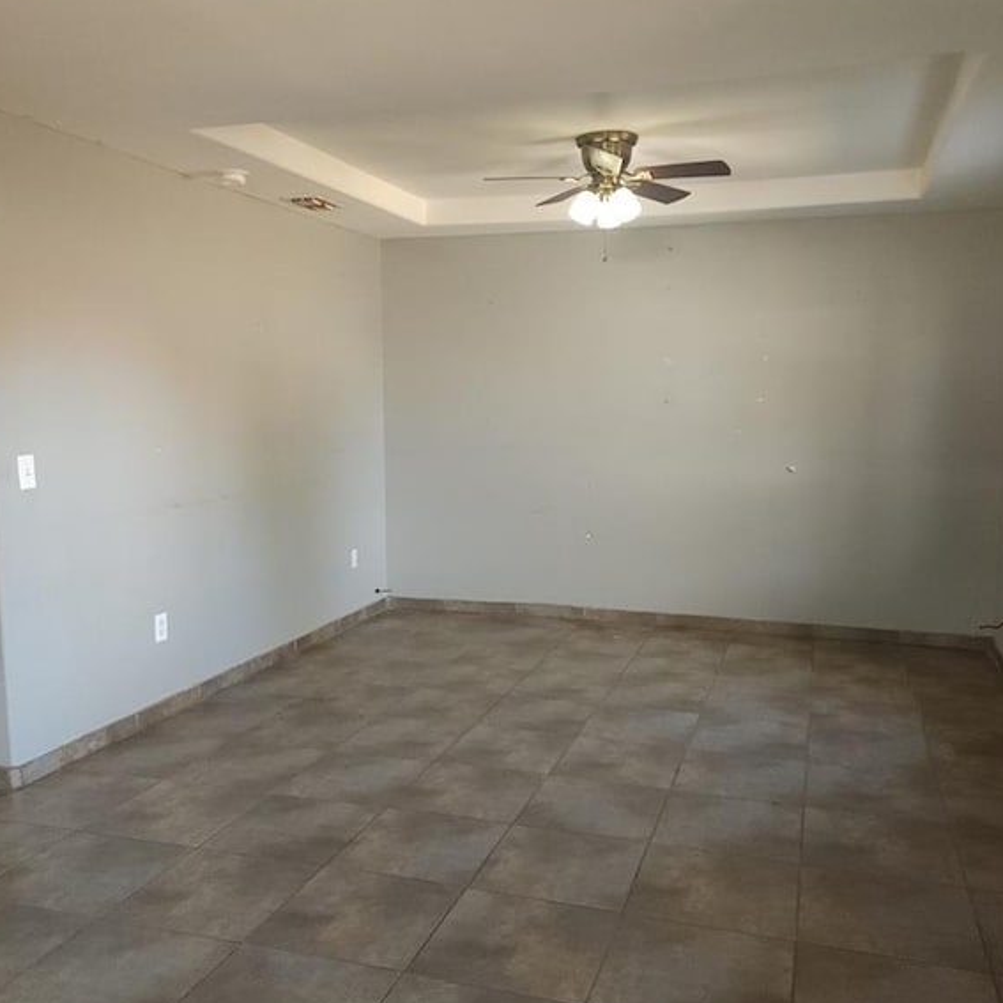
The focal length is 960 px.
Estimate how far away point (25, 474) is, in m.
3.447
